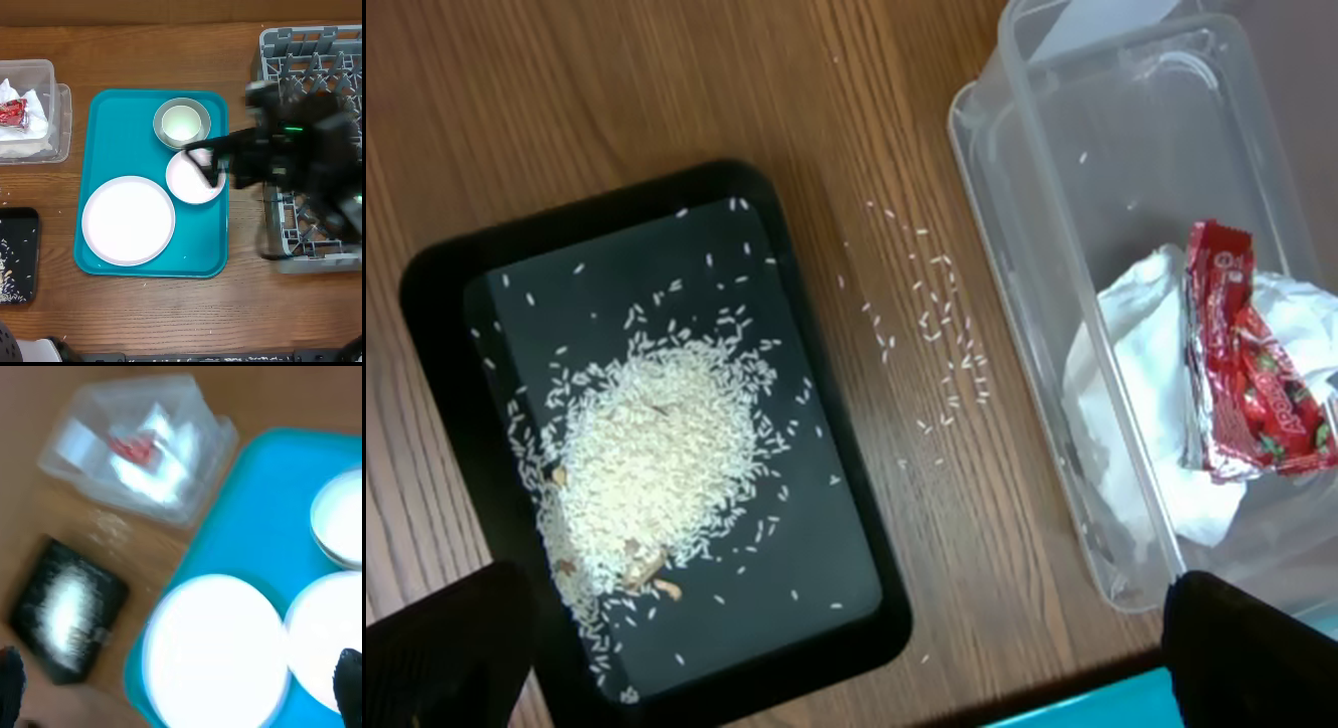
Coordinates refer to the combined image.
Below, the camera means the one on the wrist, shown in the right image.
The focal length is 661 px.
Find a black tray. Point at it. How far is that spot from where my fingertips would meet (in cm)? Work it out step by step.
Where the fingertips would meet: at (848, 600), depth ≈ 9.5 cm
Black tray: at (450, 283), depth ≈ 33.6 cm
Ahead = object depth - fingertip depth = 33.6 - 9.5 = 24.1 cm
Right of the fingertips ≈ -20.7 cm
Down from the fingertips ≈ -7.6 cm
Distance = sqrt(ahead^2 + right^2 + down^2) = sqrt(24.1^2 + (-20.7)^2 + (-7.6)^2) = 32.7 cm
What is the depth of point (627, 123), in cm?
35.7
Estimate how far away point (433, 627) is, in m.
0.07
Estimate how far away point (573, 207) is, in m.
0.33
